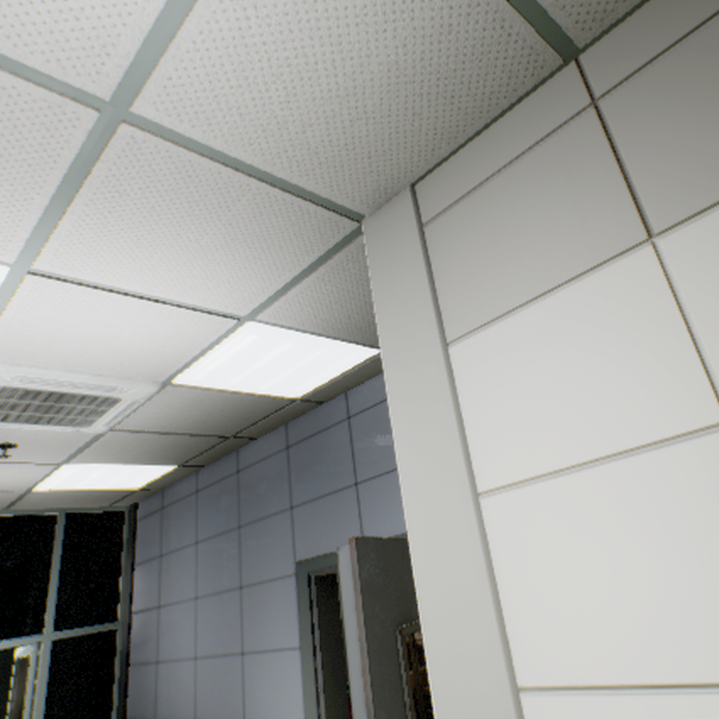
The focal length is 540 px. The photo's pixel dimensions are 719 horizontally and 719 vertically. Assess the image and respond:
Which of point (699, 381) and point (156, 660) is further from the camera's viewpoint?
point (156, 660)

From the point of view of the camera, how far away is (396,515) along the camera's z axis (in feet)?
11.9

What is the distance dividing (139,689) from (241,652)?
6.63 ft

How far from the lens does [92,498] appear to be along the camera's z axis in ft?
21.0

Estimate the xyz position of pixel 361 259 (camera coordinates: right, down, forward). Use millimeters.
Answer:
(20, -477, 2521)

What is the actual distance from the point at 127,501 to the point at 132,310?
4777 millimetres

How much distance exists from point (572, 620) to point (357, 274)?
1756 millimetres

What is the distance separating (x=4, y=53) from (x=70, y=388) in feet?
7.44

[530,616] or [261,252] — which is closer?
[530,616]

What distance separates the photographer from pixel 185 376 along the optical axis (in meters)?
3.56

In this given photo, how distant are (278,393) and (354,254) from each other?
1.83 m

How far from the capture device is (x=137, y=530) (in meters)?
6.81

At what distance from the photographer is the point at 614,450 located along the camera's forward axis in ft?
4.38

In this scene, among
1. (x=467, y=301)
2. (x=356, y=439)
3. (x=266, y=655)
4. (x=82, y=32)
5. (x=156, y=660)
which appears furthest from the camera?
(x=156, y=660)

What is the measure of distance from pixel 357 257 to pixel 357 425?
1.83 metres

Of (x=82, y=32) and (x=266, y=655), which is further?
(x=266, y=655)

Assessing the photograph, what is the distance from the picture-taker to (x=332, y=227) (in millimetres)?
2268

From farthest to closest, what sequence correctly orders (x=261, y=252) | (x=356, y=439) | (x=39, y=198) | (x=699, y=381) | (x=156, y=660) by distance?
(x=156, y=660)
(x=356, y=439)
(x=261, y=252)
(x=39, y=198)
(x=699, y=381)

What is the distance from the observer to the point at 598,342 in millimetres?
1407

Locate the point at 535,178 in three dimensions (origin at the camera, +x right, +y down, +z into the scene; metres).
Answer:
(0.57, -0.58, 1.64)

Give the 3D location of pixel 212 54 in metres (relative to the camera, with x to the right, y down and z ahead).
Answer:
(-0.40, -0.84, 1.49)

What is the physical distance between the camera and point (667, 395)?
1251 mm

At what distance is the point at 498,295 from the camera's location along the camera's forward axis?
1.69 m
